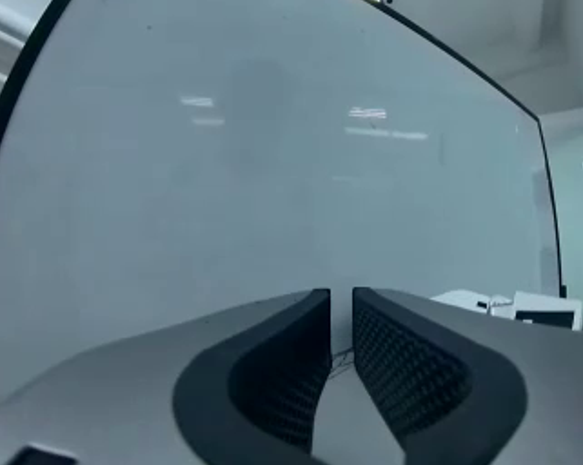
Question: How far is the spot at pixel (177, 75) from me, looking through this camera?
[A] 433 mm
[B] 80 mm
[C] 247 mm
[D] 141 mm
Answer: [C]

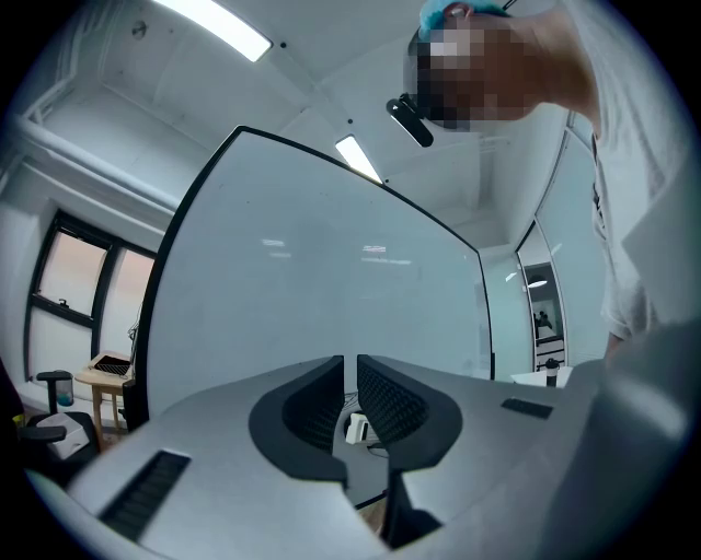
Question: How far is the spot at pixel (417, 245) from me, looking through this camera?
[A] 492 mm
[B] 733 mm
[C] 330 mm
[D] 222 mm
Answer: [A]

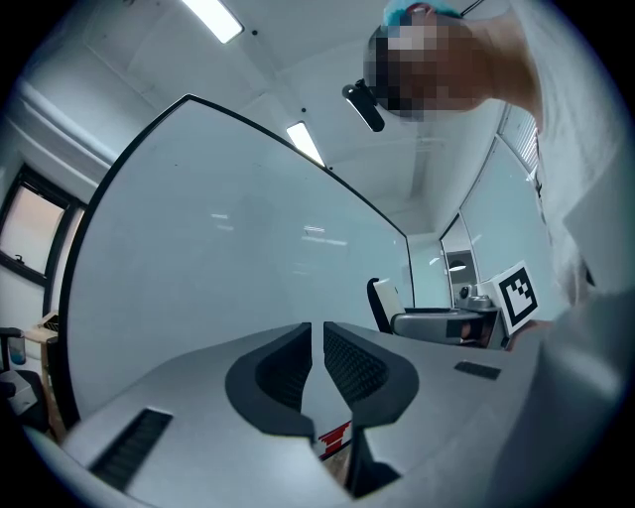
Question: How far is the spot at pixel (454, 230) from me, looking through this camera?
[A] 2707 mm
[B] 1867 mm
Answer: [B]

